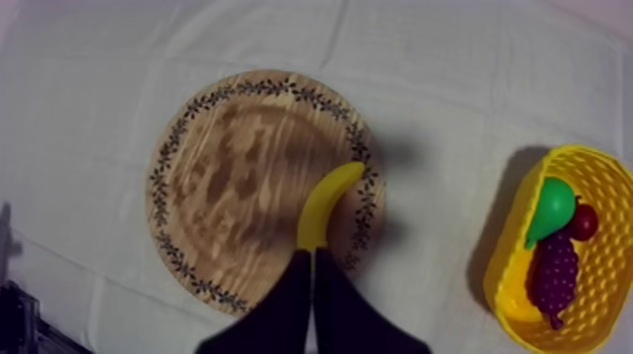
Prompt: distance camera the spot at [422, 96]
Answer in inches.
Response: Somewhere near 17.1 inches.

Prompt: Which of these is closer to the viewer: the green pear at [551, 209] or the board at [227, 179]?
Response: Going with the green pear.

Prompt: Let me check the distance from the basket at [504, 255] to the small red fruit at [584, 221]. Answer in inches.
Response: About 5.5 inches apart.

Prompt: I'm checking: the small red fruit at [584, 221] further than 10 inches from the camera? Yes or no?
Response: yes

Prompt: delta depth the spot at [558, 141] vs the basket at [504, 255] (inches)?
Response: Approximately 3.3 inches.

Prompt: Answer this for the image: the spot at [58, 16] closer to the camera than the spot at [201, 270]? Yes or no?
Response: no

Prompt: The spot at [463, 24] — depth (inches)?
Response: Maybe 17.3 inches.

